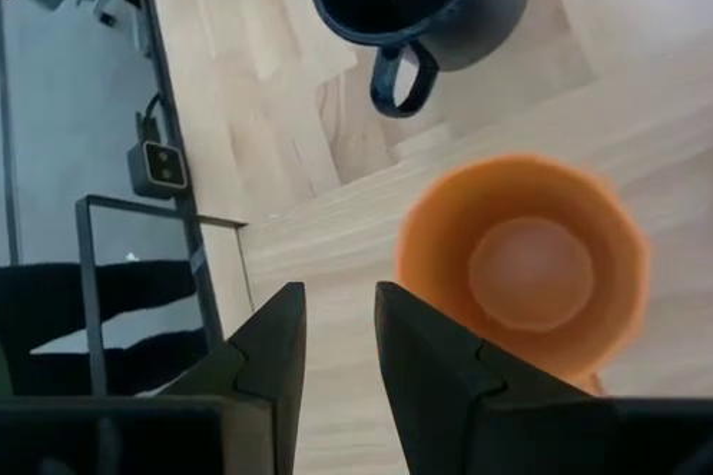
forward gap from the jaw tips along the tool axis to the handle at (390,53): 14.9 centimeters.
forward distance from fingertips along the tool axis to the orange mug at (524,253): 12.9 centimeters.
end effector advance needed to reach the black mug at (441,23): 12.8 centimeters.
gripper-frame up/down to the handle at (390,53): Up by 5.3 centimeters.
the black mug at (441,23) L-R distance from jaws: Right by 5.1 centimeters.
the orange mug at (524,253) left/right of gripper: Right.
lateral correction for the handle at (390,53): Right.
